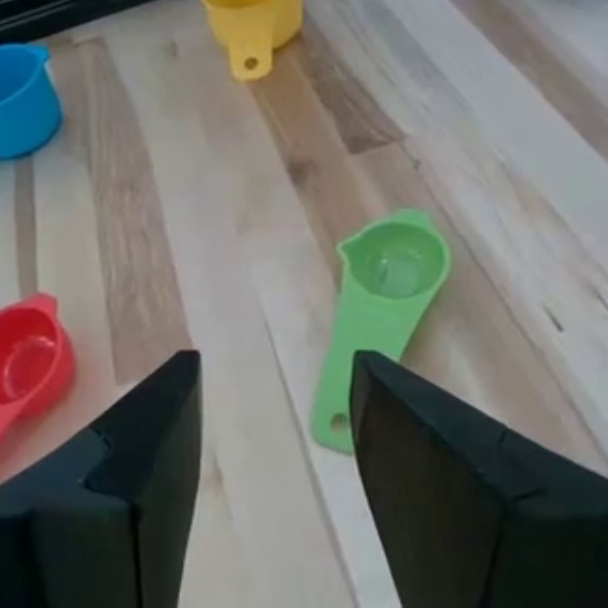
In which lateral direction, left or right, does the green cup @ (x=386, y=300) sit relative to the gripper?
right
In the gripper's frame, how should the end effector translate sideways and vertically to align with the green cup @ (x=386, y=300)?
right by 7.0 cm and down by 6.2 cm
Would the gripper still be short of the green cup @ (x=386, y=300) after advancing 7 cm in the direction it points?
yes
